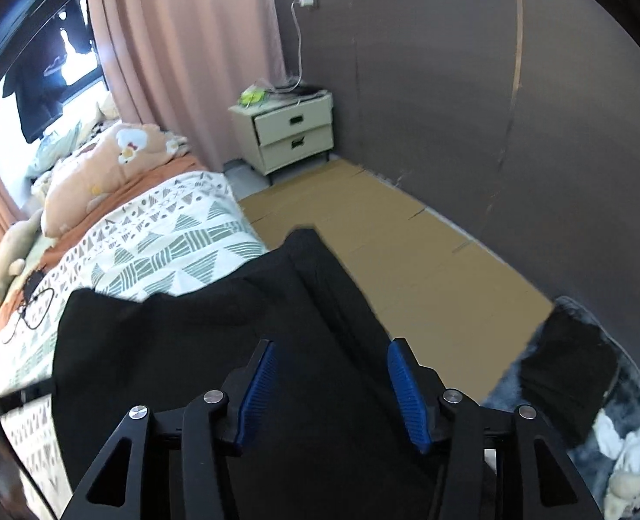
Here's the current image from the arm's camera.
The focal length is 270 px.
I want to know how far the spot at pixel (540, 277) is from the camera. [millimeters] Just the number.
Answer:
685
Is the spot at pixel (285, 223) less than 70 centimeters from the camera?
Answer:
no
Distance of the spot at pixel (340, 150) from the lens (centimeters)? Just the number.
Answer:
145.0
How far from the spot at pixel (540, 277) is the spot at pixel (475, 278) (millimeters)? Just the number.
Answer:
256
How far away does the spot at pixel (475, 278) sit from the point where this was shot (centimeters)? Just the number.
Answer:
78.6
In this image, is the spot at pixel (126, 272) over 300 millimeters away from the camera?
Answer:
yes
